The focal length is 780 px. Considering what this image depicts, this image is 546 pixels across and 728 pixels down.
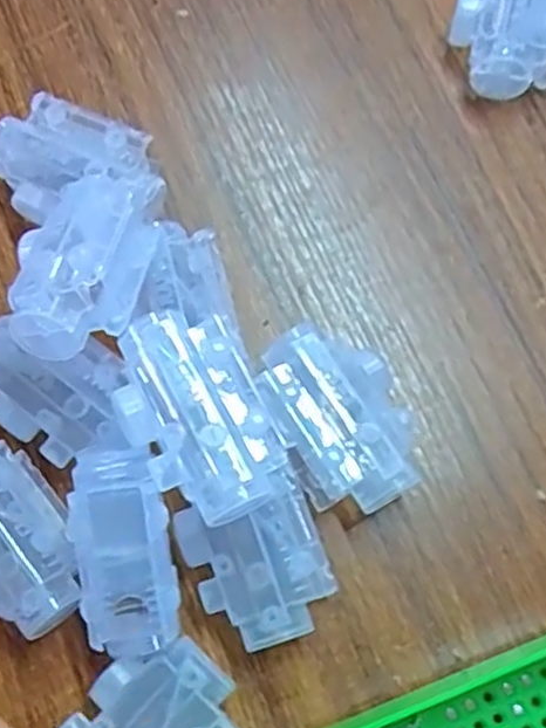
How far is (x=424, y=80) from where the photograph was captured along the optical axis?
35.3cm

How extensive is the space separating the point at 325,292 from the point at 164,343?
9.2cm

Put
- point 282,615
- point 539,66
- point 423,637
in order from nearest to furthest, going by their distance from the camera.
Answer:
point 282,615
point 423,637
point 539,66

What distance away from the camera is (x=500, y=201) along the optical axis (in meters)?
0.34

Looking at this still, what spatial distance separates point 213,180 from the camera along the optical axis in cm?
32.7

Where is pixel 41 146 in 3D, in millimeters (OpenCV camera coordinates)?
(-91, -83, 302)

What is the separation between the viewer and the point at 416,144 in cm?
34.2

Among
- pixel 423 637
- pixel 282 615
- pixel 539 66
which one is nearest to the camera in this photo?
pixel 282 615

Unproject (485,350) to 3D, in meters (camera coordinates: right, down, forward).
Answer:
(0.081, -0.004, 0.313)

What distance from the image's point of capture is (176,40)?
349mm

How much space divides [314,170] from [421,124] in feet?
0.17

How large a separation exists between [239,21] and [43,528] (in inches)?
9.30

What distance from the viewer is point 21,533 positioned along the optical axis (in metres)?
0.25

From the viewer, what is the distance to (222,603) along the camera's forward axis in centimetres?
26.3

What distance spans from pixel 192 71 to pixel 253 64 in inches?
1.05

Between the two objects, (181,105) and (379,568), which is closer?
(379,568)

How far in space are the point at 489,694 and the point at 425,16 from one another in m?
0.28

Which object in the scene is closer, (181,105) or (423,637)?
(423,637)

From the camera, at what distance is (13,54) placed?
342 millimetres

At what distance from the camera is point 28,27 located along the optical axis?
346mm

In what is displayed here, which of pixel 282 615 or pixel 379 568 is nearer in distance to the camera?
pixel 282 615

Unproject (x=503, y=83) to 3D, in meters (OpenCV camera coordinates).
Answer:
(0.092, -0.113, 0.338)

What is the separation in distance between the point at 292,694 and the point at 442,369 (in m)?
0.14
